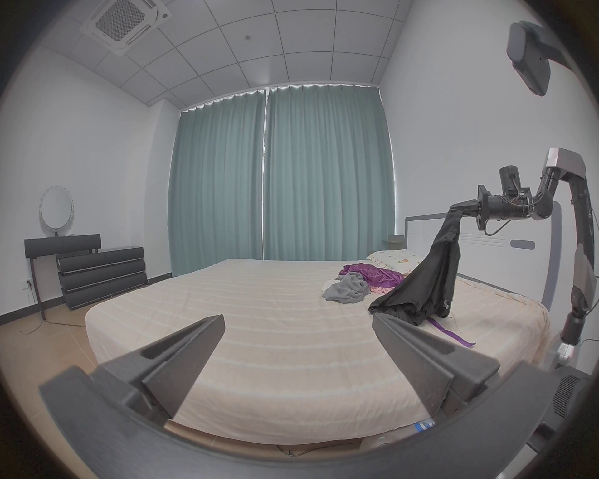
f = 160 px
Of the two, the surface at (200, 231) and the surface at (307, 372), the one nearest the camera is the surface at (307, 372).
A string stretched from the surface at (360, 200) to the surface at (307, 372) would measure 1.93 metres.
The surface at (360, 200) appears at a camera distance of 1.90 metres.
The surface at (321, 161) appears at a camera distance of 1.89 metres.
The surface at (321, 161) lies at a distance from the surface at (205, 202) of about 1.67 metres.
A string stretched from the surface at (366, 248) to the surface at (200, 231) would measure 2.29 metres.
